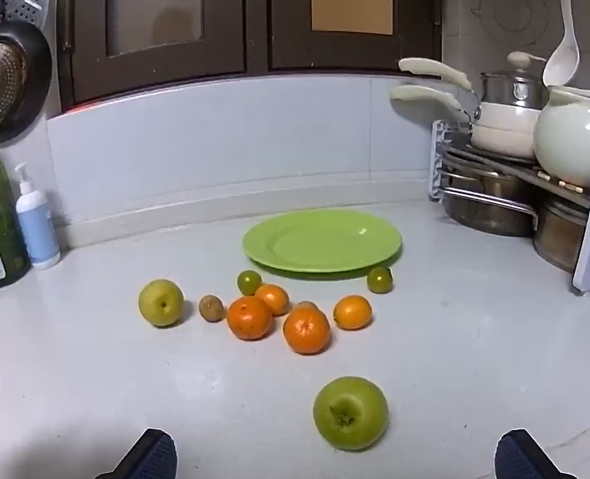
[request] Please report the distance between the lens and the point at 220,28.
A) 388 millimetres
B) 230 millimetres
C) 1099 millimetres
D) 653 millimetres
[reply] D
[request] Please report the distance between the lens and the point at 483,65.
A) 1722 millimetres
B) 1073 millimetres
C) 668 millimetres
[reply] C
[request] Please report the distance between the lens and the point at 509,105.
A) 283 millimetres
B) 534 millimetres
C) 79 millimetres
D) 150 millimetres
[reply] B
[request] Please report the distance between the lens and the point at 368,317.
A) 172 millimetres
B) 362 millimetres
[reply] B
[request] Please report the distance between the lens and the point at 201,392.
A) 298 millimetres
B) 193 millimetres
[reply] A
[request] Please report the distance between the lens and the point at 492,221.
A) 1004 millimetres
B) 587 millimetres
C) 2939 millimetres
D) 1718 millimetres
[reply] B
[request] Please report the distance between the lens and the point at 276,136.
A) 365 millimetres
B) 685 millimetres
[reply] B
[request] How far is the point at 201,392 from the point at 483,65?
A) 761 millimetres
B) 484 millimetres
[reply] A
